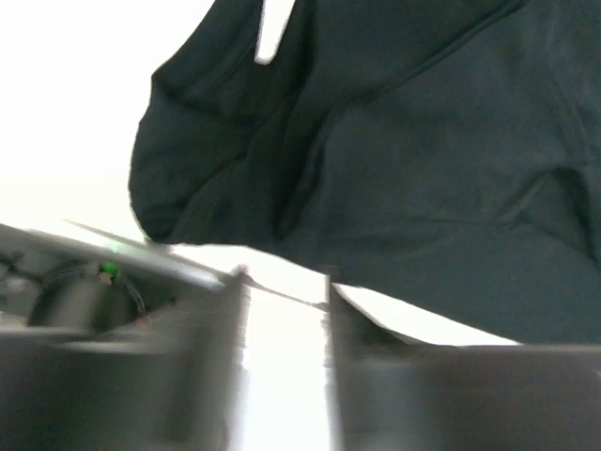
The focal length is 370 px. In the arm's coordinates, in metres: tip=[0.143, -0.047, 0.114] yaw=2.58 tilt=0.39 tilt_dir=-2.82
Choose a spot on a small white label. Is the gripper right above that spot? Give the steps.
Small white label: at (272, 33)
Where the gripper would land: (249, 165)
Error right in the picture ≈ 0.017 m
Error up in the picture ≈ 0.076 m
Picture right, in the arm's axes = (cos(yaw), sin(yaw)) = (cos(2.58), sin(2.58)) = (-0.846, 0.533)
Picture up, in the arm's axes = (-sin(yaw), cos(yaw)) = (-0.533, -0.846)
Move = error right × picture right + error up × picture up = 0.017 × (-0.846, 0.533) + 0.076 × (-0.533, -0.846) = (-0.055, -0.055) m
New position = tip + move = (0.143, -0.047) + (-0.055, -0.055) = (0.088, -0.102) m
Length of the move = √((-0.055)² + (-0.055)²) = 0.078 m
Lined up (within 0.02 m)? 0.078 ≥ 0.02, so no
